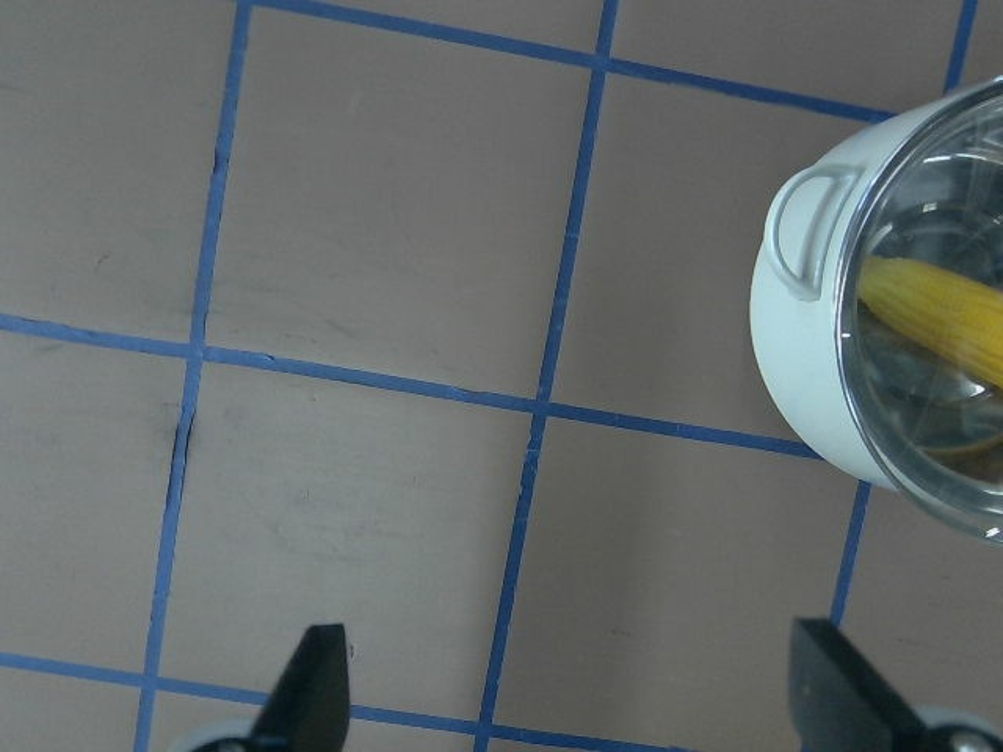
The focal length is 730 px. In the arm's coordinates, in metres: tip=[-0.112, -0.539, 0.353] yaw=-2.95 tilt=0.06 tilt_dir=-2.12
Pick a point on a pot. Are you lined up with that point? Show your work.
Pot: at (820, 345)
Going straight down, the gripper lands at: (505, 428)
Gap right in the picture: about 0.170 m
Gap up in the picture: about 0.059 m
Picture right, in the arm's axes = (cos(yaw), sin(yaw)) = (cos(-2.95), sin(-2.95)) = (-0.982, -0.190)
Picture up, in the arm's axes = (-sin(yaw), cos(yaw)) = (0.190, -0.982)
Move = gap right * picture right + gap up * picture up = 0.170 * (-0.982, -0.190) + 0.059 * (0.190, -0.982) = (-0.156, -0.090) m
Goal = tip + move = (-0.112, -0.539) + (-0.156, -0.090) = (-0.268, -0.629) m
Distance to move = sqrt((-0.156)^2 + (-0.090)^2) = 0.180 m
Lined up (within 0.02 m)? 0.180 >= 0.02, so no
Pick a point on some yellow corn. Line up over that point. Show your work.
Yellow corn: at (934, 306)
Going straight down, the gripper lands at: (505, 428)
Gap right in the picture: about 0.251 m
Gap up in the picture: about 0.081 m
Picture right, in the arm's axes = (cos(yaw), sin(yaw)) = (cos(-2.95), sin(-2.95)) = (-0.982, -0.190)
Picture up, in the arm's axes = (-sin(yaw), cos(yaw)) = (0.190, -0.982)
Move = gap right * picture right + gap up * picture up = 0.251 * (-0.982, -0.190) + 0.081 * (0.190, -0.982) = (-0.231, -0.127) m
Goal = tip + move = (-0.112, -0.539) + (-0.231, -0.127) = (-0.343, -0.666) m
Distance to move = sqrt((-0.231)^2 + (-0.127)^2) = 0.264 m
Lined up before moving (within 0.02 m)? 0.264 >= 0.02, so no
